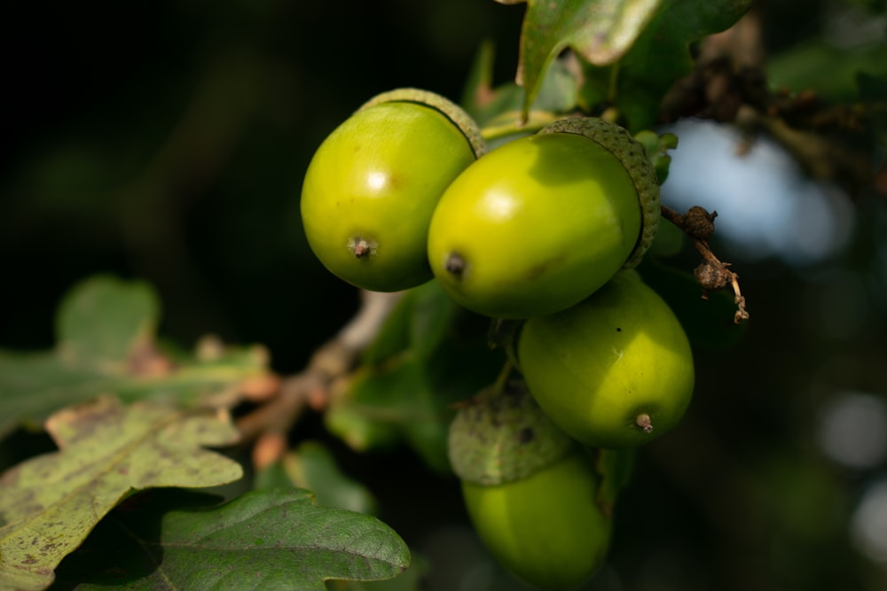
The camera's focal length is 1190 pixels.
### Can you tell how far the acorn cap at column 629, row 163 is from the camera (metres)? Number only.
0.097

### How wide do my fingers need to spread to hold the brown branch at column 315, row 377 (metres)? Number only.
0.004

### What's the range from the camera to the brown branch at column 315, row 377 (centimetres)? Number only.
15.4

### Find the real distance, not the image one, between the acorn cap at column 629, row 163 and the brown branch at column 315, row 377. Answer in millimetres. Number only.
69

